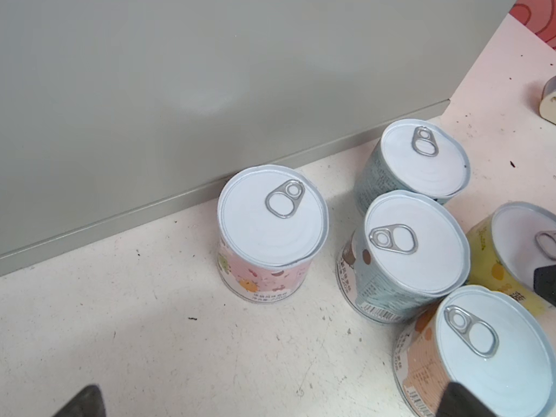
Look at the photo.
The camera is separated from point <200, 228> by 29.5cm.
Point <9, 359> is at a depth of 22.6cm.
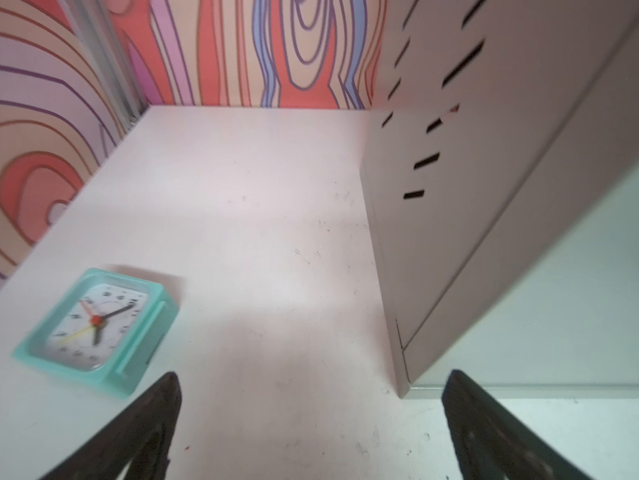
The camera is separated from point <114, 333> by 15.7cm.
Point <137, 291> is at a depth of 17.5cm.
